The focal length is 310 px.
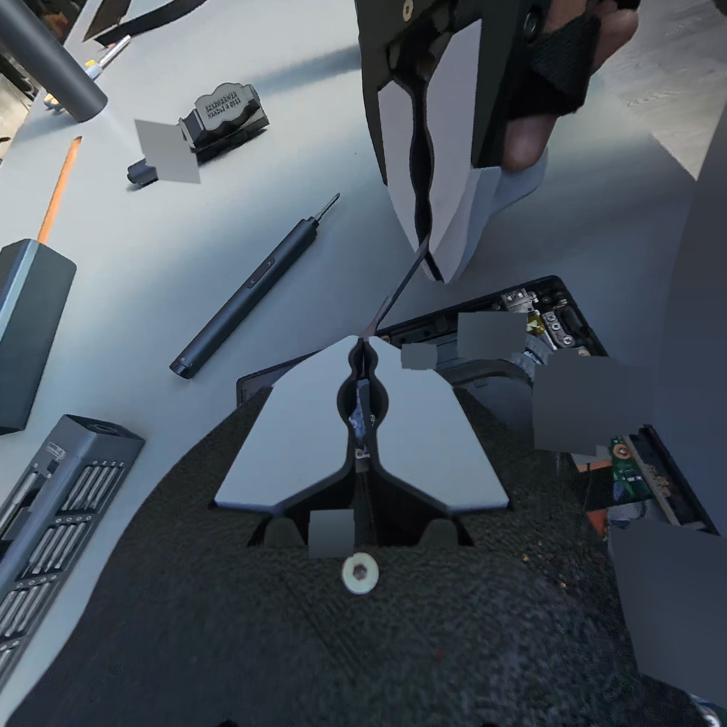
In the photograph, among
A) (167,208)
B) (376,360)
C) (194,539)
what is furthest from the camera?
(167,208)

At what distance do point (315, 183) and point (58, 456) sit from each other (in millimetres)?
281

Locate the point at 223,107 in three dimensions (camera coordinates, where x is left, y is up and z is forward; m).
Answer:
(0.135, 0.249, 0.296)

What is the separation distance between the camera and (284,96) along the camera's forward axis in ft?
1.144

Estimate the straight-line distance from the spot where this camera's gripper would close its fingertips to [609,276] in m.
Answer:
0.156

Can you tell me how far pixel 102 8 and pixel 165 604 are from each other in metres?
1.255

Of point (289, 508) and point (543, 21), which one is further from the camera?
point (543, 21)

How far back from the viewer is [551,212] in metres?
0.205

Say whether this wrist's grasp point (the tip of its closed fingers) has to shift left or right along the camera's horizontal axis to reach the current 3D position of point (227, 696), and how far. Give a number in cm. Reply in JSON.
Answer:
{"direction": "left", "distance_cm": 1.6}

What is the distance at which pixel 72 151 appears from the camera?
44.8 cm

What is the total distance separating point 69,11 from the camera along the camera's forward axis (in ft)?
9.116

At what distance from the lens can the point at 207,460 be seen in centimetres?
7.2

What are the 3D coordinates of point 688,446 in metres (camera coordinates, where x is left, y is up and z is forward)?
(-0.150, -0.038, 0.141)

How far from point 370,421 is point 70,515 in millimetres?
196

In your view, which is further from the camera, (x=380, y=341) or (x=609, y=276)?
(x=609, y=276)

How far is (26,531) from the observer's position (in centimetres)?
17.5

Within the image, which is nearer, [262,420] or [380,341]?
[262,420]

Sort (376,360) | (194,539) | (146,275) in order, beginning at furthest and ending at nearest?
(146,275) > (376,360) > (194,539)

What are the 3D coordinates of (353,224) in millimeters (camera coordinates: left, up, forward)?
(8, 114, 249)

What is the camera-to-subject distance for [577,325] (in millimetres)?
164

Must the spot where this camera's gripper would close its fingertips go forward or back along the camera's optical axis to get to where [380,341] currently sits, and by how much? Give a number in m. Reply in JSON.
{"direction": "back", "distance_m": 0.025}

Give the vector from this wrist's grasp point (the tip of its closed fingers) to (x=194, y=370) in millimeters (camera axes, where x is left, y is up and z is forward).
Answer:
(126, -16, 86)

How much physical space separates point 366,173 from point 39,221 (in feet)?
1.447

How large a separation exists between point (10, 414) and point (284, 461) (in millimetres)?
328

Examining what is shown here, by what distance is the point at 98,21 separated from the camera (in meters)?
0.686

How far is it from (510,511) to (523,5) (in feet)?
0.443

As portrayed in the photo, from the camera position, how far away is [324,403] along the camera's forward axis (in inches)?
3.51
